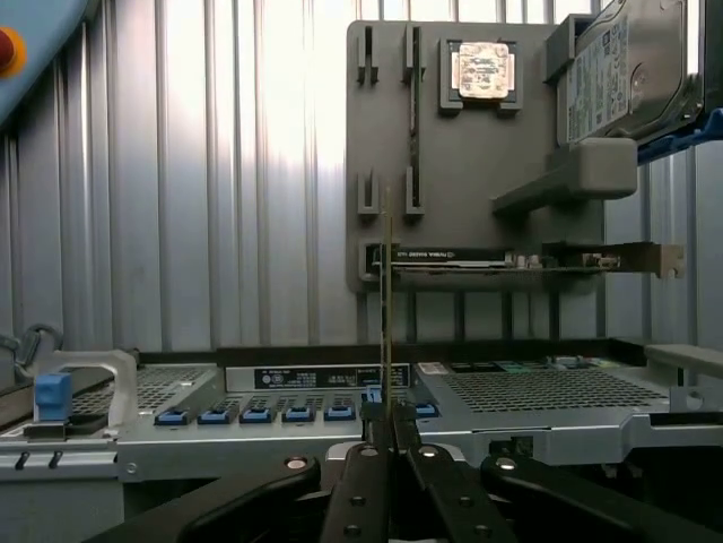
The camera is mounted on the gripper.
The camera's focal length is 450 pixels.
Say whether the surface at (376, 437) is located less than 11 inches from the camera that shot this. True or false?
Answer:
true
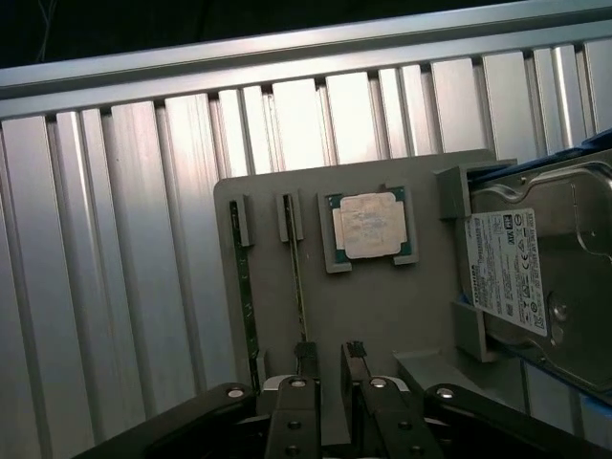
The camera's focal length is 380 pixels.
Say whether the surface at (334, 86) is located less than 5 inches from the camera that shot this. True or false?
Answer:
false
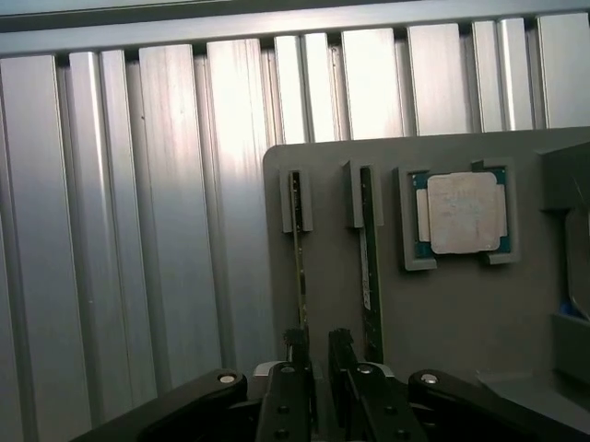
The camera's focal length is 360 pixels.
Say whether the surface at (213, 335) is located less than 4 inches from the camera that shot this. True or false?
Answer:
false
